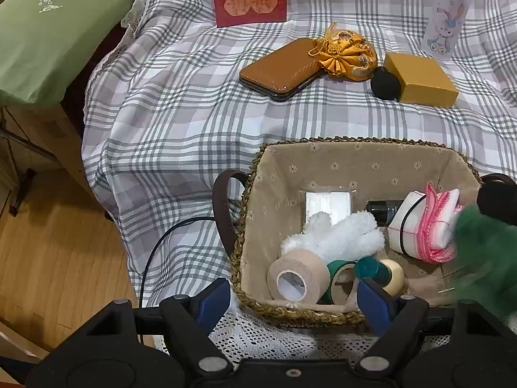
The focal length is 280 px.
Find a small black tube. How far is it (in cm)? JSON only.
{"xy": [384, 207], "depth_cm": 30.0}
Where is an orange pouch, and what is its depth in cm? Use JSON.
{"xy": [347, 54], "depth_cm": 30.6}
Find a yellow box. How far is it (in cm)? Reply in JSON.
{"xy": [421, 77], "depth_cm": 29.5}
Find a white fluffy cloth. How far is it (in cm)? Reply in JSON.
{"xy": [336, 236], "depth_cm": 25.5}
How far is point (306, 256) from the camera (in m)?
0.222
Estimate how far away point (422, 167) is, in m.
0.282
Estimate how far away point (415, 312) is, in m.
0.086
